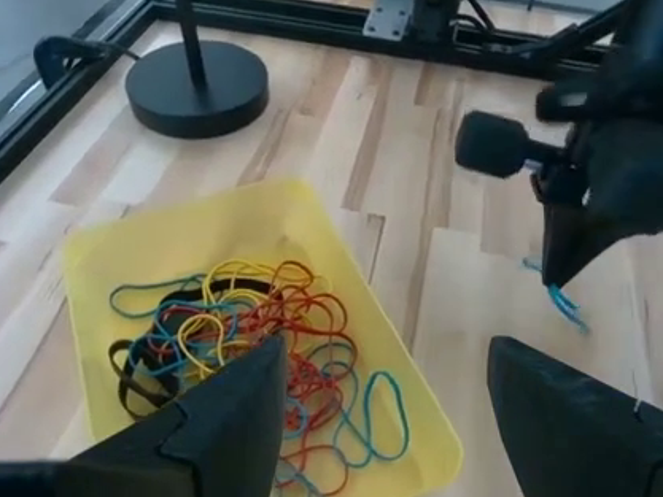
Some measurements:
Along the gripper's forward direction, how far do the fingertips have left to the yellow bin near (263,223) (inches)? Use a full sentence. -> The fingertips would draw even with the yellow bin near (263,223) after a forward move of 13.3 in.
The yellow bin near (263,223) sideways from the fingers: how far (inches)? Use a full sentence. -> To line the gripper up with the yellow bin near (263,223), it needs to move 3.2 in left.
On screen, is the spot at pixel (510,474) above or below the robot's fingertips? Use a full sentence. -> In the camera image, the spot at pixel (510,474) is below the robot's fingertips.
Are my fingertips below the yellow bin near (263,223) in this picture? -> Yes.
